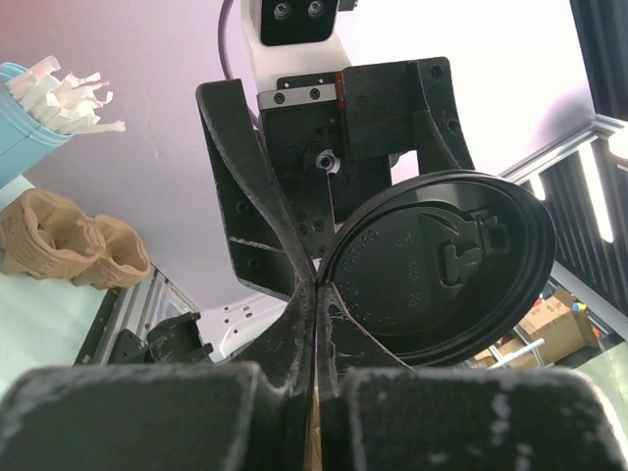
Give me the range from the camera to the surface at (x=506, y=63).
The depth is 0.747 m.

What's the range from the camera to the surface at (x=379, y=104)?
Roughly 0.235 m.

Which is nearer in depth, the surface at (x=525, y=228) or the surface at (x=35, y=75)?
Should be the surface at (x=525, y=228).

Okay, how far behind the surface at (x=501, y=149) does the surface at (x=617, y=67) sit?
Close to 1.788 m.

How far does the camera sit from the surface at (x=532, y=372)?
Estimated at 0.033 m.

How far do you reckon the surface at (x=525, y=228) is from the surface at (x=501, y=149)?
Estimated: 0.747 m.

I'm wondering how far the surface at (x=379, y=104) is from the surface at (x=35, y=75).
They're about 0.423 m apart.

